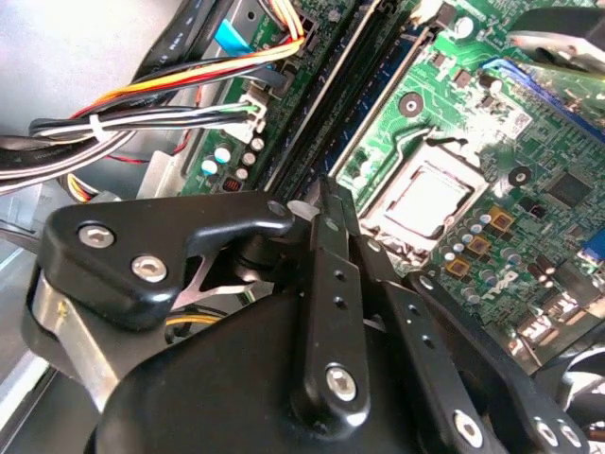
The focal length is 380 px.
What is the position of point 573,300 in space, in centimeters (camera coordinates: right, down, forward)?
(17.3, 4.8, 23.5)

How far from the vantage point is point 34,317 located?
0.259 ft

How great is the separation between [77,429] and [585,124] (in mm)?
308

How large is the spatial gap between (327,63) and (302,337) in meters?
0.13

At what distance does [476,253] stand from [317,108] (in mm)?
135

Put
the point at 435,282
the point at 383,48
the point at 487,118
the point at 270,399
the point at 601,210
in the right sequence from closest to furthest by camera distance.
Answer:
the point at 270,399, the point at 435,282, the point at 383,48, the point at 487,118, the point at 601,210

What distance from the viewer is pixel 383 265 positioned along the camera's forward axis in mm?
120

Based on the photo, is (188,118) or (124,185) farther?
(124,185)

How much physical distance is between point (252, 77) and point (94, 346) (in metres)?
0.10

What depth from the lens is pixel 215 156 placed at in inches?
7.33

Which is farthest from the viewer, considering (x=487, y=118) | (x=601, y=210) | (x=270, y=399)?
(x=601, y=210)

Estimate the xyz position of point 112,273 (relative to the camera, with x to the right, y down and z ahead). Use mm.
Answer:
(-35, 9, 69)

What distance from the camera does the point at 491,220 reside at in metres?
0.21

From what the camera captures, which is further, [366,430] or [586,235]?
[586,235]

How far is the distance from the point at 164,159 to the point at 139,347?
0.15 meters

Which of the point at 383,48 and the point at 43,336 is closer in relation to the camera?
the point at 43,336

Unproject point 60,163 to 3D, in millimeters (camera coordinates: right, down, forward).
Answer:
(-87, -22, 134)

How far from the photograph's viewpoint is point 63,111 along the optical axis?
0.20m

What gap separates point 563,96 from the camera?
6.00 inches

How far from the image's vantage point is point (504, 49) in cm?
16.8

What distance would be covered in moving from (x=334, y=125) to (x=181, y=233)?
0.11 m

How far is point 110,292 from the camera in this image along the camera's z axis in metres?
0.07

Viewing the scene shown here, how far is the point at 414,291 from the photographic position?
117 millimetres
